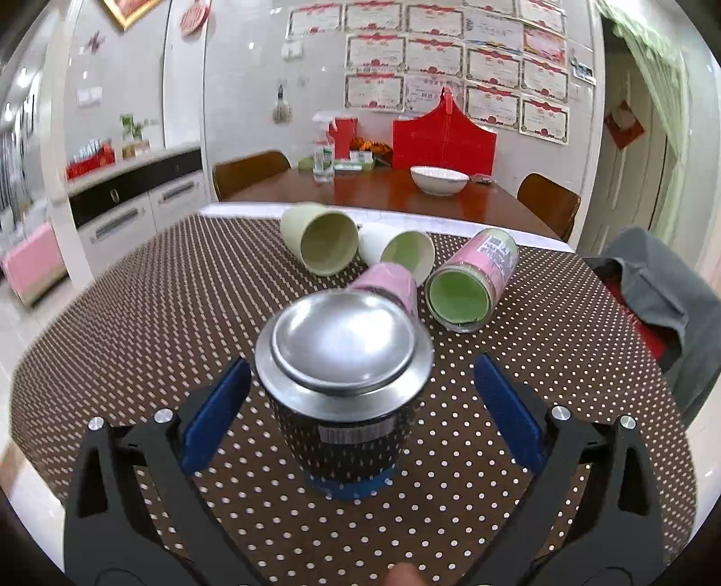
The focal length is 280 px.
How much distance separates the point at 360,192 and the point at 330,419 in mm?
683

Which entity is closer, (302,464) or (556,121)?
(302,464)

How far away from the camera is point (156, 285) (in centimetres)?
30.8

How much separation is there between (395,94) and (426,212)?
84.6cm

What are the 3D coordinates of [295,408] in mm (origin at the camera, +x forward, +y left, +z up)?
(75, 20, -38)

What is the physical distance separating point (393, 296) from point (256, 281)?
0.20 metres

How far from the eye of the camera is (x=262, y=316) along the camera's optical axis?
0.27 meters

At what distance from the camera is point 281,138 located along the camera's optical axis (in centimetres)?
125.3

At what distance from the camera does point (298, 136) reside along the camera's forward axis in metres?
1.24

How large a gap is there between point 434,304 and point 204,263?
12.65 inches

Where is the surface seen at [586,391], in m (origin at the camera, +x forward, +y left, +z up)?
(0.184, -0.212, -0.106)

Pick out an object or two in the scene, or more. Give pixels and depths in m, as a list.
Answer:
- dark cylindrical metal can-shaped cup (344, 397): 0.076 m

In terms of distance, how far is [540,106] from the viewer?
92.3 centimetres

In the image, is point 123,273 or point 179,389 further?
point 123,273

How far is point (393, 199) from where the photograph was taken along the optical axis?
2.151 ft

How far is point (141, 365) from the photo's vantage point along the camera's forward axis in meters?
0.20

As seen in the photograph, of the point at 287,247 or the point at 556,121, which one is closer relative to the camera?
the point at 287,247

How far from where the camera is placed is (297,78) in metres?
1.07
